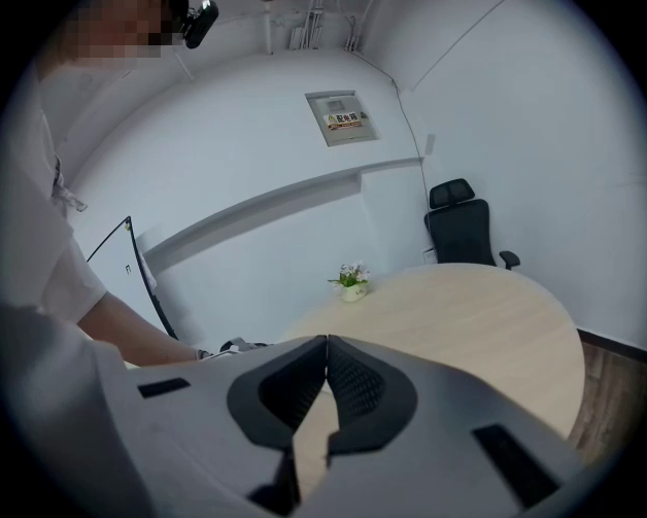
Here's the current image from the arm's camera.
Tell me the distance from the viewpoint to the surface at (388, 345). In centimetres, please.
37.7 centimetres
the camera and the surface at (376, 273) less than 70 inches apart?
yes
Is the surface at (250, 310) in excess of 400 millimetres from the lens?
yes
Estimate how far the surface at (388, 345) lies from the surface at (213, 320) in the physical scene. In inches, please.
50.5 inches
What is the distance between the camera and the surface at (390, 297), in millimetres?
629 millimetres
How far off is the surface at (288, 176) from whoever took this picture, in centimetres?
92.9 centimetres
